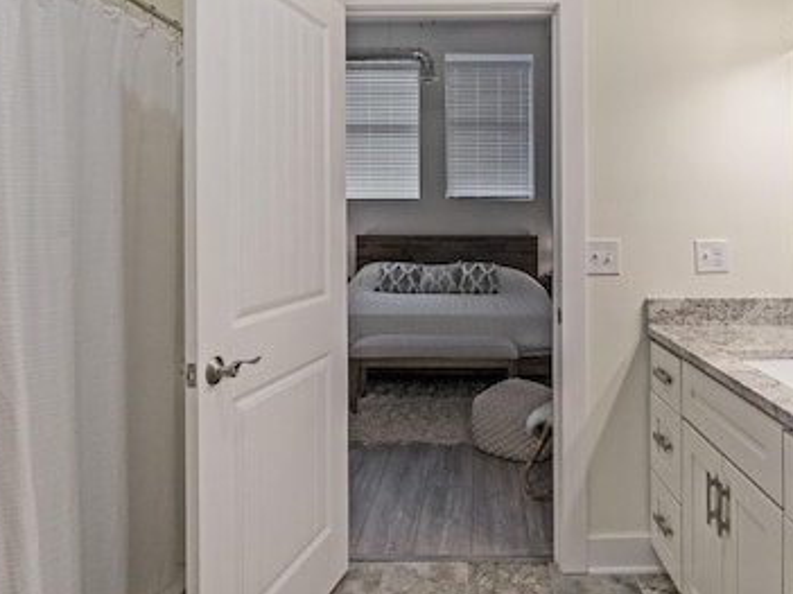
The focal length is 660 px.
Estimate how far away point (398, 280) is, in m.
4.953
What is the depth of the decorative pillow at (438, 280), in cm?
493.4
